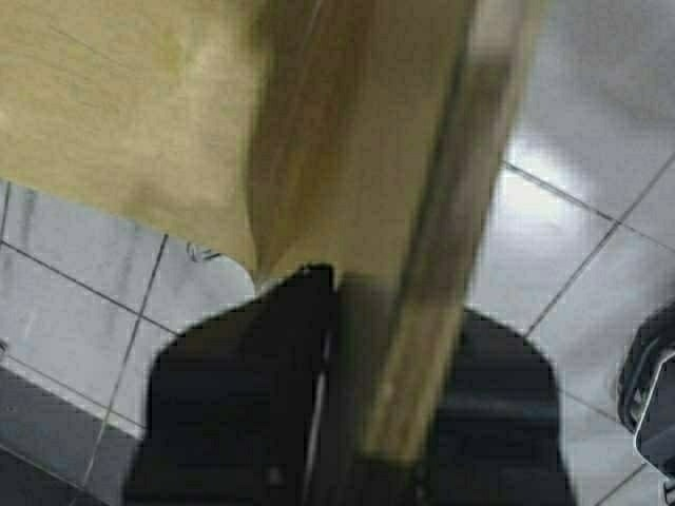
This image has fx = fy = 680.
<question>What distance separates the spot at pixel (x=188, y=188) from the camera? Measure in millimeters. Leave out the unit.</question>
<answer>912</answer>
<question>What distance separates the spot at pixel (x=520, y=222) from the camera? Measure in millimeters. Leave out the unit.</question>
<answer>915</answer>
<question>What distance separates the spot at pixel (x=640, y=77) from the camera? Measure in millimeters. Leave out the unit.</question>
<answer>788</answer>
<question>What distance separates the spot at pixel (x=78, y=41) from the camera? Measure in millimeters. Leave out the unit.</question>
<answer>805</answer>
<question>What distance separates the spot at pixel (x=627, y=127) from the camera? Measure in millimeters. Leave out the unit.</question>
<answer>820</answer>
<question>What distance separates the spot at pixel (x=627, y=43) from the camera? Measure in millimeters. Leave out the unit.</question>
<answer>774</answer>
